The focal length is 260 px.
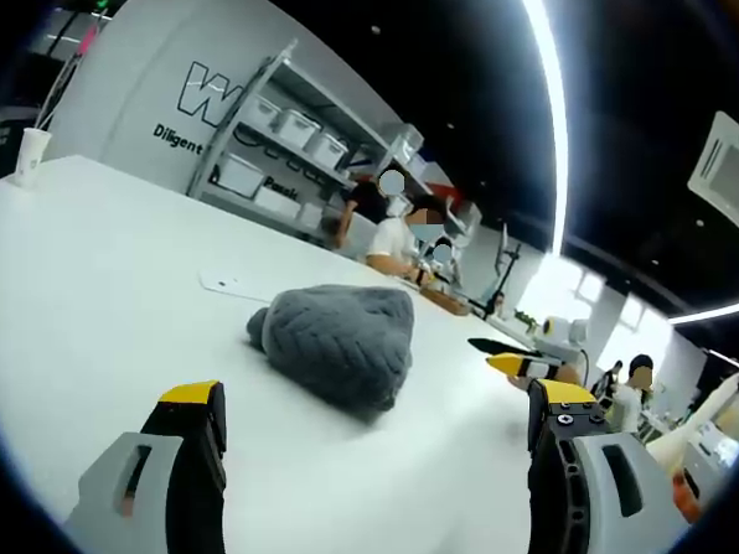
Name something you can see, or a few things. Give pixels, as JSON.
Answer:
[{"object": "white bench", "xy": [86, 270]}]

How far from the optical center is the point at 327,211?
3.06 meters

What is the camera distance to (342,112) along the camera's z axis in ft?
6.72

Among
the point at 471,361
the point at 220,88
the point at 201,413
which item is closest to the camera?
the point at 201,413

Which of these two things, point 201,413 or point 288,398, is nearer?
point 201,413

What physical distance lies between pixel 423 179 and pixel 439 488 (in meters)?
4.55

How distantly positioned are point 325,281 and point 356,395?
0.43 metres

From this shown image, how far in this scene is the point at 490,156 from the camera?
3.20m

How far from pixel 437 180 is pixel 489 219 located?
70.23 inches

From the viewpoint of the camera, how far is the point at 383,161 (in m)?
2.56

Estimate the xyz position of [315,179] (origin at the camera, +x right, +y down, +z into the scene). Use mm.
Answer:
(-619, -1109, 2815)

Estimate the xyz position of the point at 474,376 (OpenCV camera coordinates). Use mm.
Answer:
(212, 204, 481)

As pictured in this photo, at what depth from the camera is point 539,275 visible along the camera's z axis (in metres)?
4.46

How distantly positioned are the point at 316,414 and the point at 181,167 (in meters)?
2.51

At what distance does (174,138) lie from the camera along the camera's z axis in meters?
1.57

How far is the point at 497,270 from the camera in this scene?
1950 mm

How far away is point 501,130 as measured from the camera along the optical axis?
249.8 cm

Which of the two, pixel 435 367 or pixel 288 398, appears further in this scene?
pixel 435 367
